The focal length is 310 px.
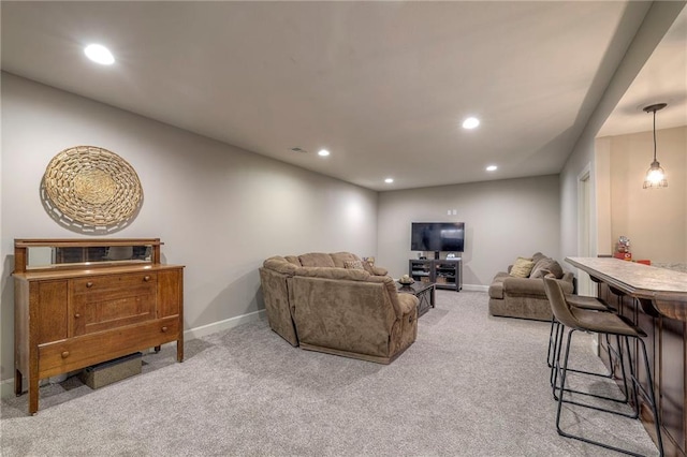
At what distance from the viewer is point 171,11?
174cm

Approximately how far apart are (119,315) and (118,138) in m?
1.75

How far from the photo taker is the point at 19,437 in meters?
1.91

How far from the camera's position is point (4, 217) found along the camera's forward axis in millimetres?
2408

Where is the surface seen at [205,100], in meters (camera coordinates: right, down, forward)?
(-1.29, -1.20, 2.89)

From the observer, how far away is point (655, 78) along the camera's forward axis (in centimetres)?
200

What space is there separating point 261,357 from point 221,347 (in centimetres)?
60

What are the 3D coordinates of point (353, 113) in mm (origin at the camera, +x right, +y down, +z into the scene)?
(103, -1170, 3139)

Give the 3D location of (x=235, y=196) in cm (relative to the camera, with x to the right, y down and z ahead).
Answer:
(-151, -44, 432)

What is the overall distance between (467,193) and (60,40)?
6969 millimetres

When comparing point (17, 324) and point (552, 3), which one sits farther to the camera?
point (17, 324)

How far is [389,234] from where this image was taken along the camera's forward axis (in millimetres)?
8180

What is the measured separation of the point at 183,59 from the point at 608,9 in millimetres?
2643

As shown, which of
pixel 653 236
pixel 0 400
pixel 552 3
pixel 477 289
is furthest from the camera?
pixel 477 289

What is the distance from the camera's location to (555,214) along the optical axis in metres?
6.23

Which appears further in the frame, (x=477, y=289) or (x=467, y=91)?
(x=477, y=289)

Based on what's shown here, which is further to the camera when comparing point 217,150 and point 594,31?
point 217,150

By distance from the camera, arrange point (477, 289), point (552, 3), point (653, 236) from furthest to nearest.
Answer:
1. point (477, 289)
2. point (653, 236)
3. point (552, 3)

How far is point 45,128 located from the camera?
2.62 meters

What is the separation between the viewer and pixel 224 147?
13.8 feet

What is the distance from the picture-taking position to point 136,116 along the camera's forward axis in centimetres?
325

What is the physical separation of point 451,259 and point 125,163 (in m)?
6.26

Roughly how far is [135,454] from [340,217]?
535cm
